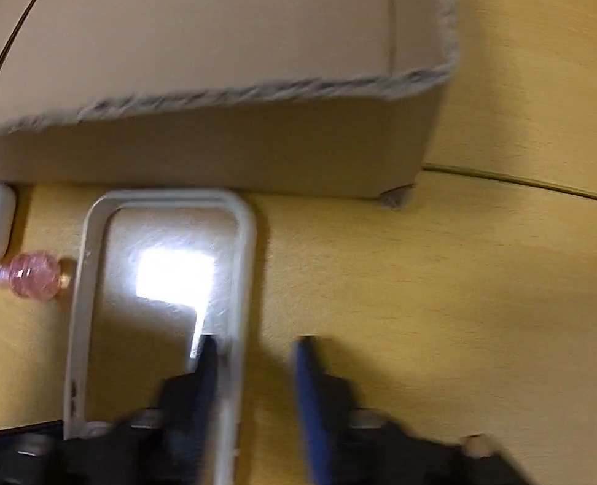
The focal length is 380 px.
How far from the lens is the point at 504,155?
0.430 feet

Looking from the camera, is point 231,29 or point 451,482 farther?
point 231,29

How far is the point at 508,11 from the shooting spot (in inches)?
5.63

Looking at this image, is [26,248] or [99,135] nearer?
[99,135]

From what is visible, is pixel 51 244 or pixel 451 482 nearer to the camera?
pixel 451 482

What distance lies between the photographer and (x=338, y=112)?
6.4 cm

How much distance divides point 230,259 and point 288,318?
3.0 cm

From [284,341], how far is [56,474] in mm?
87

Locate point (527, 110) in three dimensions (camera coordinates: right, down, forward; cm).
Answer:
(9.9, -5.6, 13.3)

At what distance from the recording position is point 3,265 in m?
0.15

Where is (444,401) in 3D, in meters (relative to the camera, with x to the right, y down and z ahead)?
(0.053, 0.055, 0.117)

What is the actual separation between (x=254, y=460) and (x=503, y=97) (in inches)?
6.92

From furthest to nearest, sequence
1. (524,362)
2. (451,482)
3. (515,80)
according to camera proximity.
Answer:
1. (515,80)
2. (524,362)
3. (451,482)

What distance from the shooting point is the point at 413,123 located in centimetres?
6.7

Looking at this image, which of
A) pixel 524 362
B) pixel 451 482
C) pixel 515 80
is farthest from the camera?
pixel 515 80

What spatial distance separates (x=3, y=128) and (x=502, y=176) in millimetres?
164

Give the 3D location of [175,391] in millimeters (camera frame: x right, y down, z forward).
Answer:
(-31, 38, 87)

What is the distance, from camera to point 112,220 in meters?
0.15

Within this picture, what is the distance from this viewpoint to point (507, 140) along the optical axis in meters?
0.13

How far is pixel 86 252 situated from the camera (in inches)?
5.66

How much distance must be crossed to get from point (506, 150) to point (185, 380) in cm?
14.0

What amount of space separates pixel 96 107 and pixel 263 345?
0.10 metres

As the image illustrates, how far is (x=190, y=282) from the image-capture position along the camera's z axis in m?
0.14
